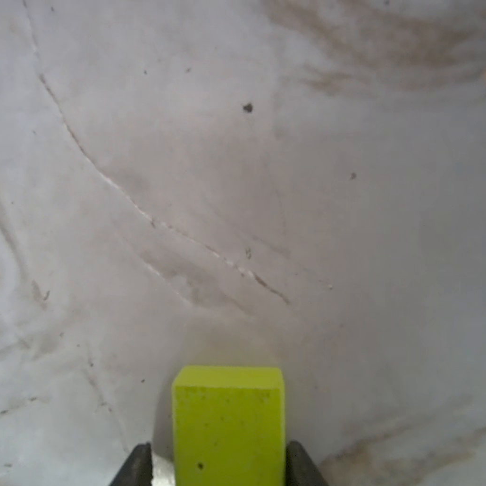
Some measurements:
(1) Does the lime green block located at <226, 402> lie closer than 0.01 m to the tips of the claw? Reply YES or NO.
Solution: NO
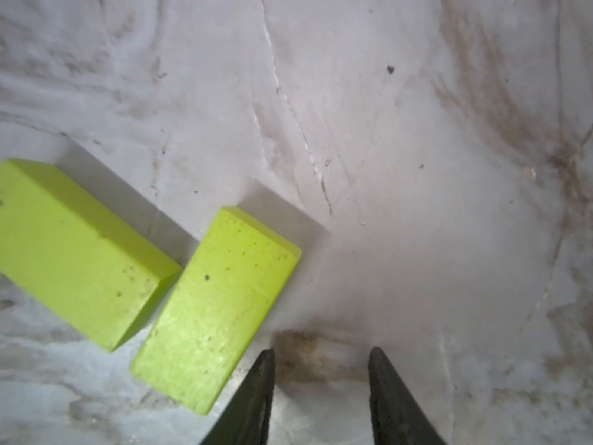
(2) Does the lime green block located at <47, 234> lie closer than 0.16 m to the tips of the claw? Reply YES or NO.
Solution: YES
